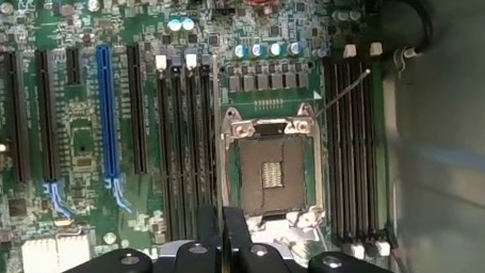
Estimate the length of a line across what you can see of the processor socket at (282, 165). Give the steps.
Physical size ≈ 7.7 cm
Endpoints: (222, 168), (321, 164)
Size in the image = √((321 - 222)² + (168 - 164)²) = 99 px
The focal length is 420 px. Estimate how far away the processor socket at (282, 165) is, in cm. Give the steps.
Depth = focal length · physical size / size in the image = 420 · 7.7 / 99 = 32.7 cm
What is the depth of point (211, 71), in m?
0.306
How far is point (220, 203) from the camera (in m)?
0.305
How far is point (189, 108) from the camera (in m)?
0.302
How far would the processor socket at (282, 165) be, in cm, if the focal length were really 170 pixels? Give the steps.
Depth = focal length · physical size / size in the image = 170 · 7.7 / 99 = 13.2 cm
